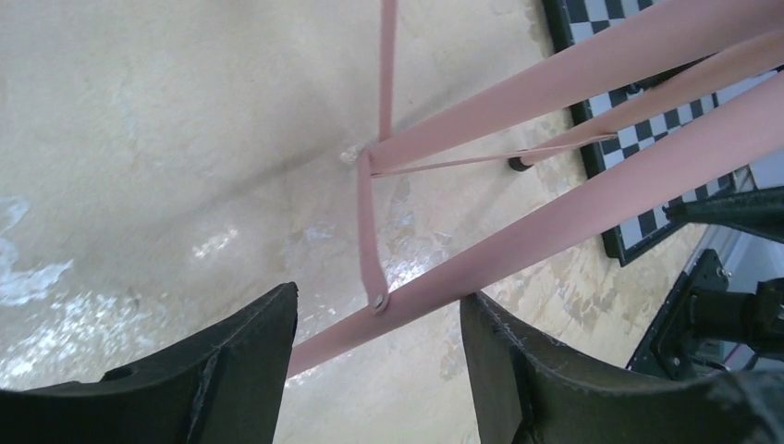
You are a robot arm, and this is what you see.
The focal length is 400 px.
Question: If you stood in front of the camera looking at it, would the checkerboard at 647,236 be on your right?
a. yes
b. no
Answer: b

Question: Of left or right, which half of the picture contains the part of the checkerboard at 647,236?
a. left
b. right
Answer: b

